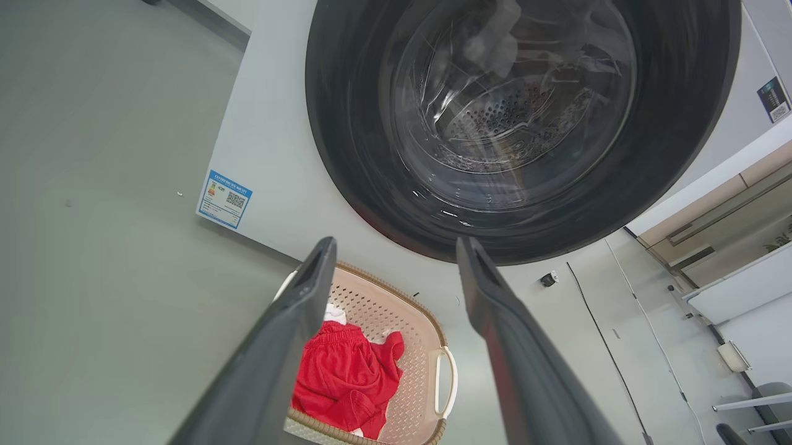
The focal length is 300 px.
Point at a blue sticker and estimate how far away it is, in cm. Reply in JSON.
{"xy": [223, 199], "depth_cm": 50.1}
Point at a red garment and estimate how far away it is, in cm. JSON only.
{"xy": [341, 377], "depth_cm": 46.1}
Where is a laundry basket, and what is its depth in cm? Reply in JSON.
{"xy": [421, 346], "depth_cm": 54.1}
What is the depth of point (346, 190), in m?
0.427
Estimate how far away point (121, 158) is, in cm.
53.0
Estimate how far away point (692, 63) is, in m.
0.294
